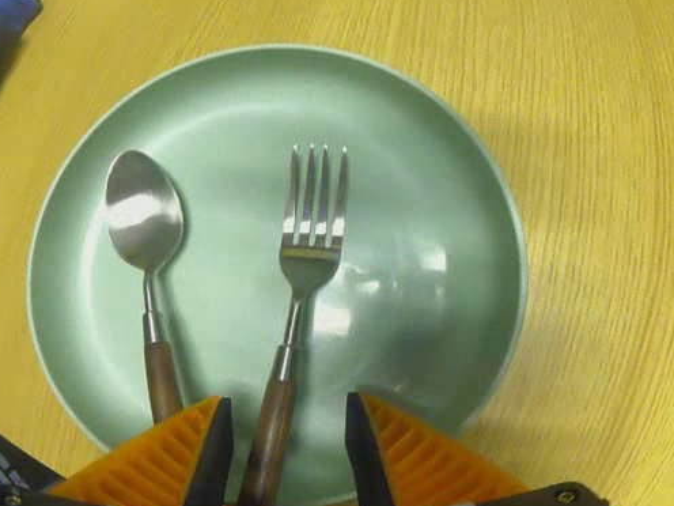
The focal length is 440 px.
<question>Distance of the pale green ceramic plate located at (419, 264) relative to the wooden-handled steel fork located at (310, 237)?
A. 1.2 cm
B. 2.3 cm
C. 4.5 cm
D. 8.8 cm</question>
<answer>C. 4.5 cm</answer>
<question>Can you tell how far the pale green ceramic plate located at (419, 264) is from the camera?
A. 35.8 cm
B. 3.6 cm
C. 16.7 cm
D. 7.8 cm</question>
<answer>C. 16.7 cm</answer>
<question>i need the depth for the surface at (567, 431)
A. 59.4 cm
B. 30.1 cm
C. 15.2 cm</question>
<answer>C. 15.2 cm</answer>
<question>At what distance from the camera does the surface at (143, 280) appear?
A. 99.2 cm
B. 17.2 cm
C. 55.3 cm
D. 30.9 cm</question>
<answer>B. 17.2 cm</answer>
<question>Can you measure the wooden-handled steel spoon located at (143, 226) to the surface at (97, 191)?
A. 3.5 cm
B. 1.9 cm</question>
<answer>A. 3.5 cm</answer>
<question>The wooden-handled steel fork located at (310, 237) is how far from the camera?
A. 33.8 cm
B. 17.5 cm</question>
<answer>B. 17.5 cm</answer>
